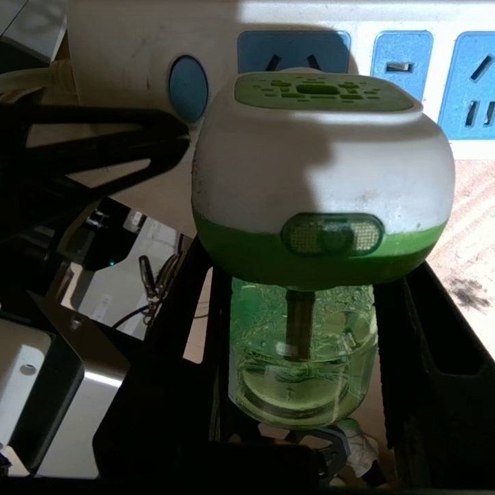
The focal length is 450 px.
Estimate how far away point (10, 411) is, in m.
0.371
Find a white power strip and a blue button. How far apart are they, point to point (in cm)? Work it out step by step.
White power strip: pixel (133, 35), depth: about 16.1 cm
Blue button: pixel (188, 81), depth: about 17.0 cm
Offset in the image plane: about 2.3 cm
Depth offset = 17.0 - 16.1 = 0.9 cm
Distance = sqrt(offset in the image plane^2 + depth offset^2) = sqrt(2.3^2 + 0.9^2) = 2.5 cm
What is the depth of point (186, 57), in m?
0.165
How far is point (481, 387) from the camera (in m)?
0.075
